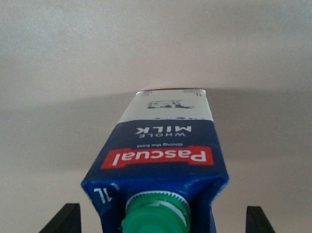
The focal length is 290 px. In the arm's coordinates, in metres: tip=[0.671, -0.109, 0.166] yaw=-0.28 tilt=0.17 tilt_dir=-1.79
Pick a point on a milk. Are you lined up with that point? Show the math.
Milk: at (164, 155)
Where the gripper would land: (163, 222)
Gap right in the picture ≈ 0.002 m
Gap up in the picture ≈ 0.043 m
Picture right, in the arm's axes = (cos(yaw), sin(yaw)) = (cos(-0.28), sin(-0.28)) = (0.961, -0.276)
Picture up, in the arm's axes = (-sin(yaw), cos(yaw)) = (0.276, 0.961)
Move = gap right · picture right + gap up · picture up = 0.002 · (0.961, -0.276) + 0.043 · (0.276, 0.961) = (0.014, 0.041) m
Target = tip + move = (0.671, -0.109) + (0.014, 0.041) = (0.685, -0.068) m
Length of the move = √(0.014² + 0.041²) = 0.043 m
Lined up (within 0.02 m)? 0.043 ≥ 0.02, so no
